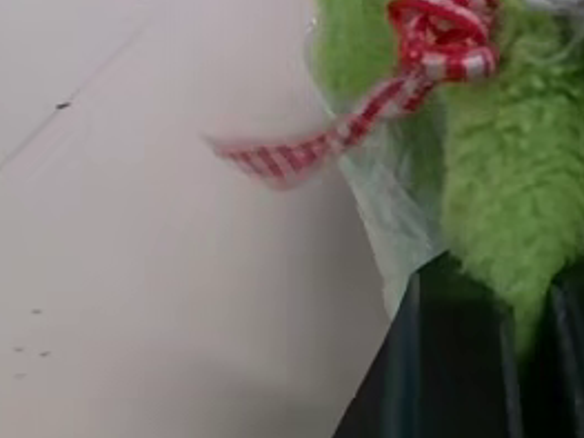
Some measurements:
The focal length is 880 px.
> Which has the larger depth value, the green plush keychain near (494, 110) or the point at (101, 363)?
point at (101, 363)
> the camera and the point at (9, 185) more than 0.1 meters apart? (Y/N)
Y
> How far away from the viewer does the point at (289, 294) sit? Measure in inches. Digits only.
8.6
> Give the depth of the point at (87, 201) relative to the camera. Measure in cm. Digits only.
26.1
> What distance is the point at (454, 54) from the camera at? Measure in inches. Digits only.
3.1
